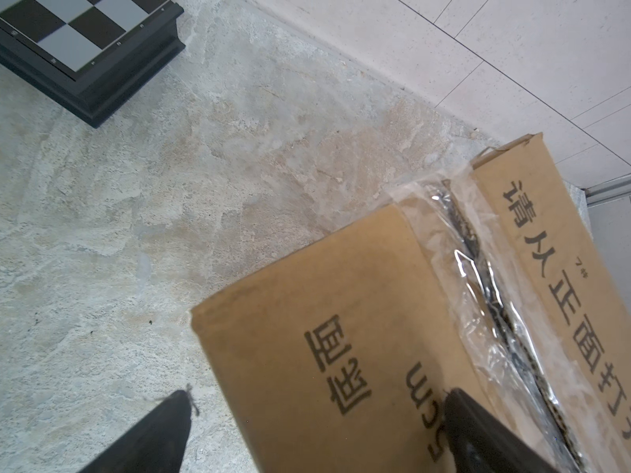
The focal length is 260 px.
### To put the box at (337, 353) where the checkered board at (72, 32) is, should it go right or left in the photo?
left

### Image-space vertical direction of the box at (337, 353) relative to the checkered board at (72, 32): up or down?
down

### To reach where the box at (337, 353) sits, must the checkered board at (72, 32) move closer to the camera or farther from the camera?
closer

